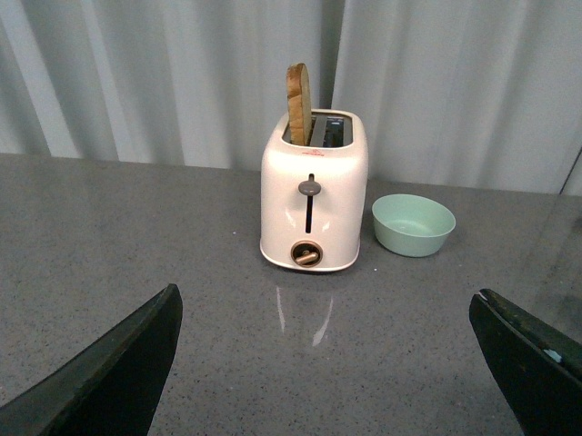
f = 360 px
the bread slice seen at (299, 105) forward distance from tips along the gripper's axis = 37.8 centimetres
